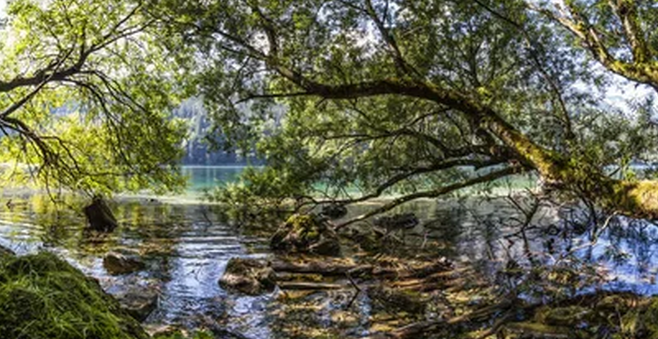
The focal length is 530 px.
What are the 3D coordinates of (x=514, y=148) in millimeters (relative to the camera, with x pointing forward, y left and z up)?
(10940, -3788, 426)

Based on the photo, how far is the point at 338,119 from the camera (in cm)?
1684

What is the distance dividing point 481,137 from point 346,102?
5064 millimetres

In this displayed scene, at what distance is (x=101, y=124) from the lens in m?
17.0

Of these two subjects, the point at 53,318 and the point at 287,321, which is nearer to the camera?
the point at 53,318

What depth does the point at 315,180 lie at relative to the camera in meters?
15.0

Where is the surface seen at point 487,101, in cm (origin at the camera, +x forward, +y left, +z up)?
(1375, -409, 177)

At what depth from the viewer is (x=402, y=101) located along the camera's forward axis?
52.9 ft

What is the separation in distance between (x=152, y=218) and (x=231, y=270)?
54.2 feet

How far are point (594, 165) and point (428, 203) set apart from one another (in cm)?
2997

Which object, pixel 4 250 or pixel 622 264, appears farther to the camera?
pixel 622 264

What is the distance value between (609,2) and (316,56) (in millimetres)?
7037

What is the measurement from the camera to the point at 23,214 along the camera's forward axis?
28.8 meters

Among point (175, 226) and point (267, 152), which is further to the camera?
point (175, 226)

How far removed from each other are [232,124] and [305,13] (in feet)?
11.9

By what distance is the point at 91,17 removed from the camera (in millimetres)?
15247

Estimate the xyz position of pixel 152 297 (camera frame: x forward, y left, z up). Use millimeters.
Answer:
(10940, 3618, -2601)

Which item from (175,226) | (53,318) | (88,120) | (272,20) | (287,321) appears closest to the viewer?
(53,318)

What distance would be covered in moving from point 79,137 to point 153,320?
30.4ft

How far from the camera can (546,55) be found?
1546 centimetres

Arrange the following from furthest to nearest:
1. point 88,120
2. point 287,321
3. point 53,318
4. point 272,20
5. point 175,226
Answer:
1. point 175,226
2. point 88,120
3. point 272,20
4. point 287,321
5. point 53,318

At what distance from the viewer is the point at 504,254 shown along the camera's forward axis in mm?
18221

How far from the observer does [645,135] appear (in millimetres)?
13606
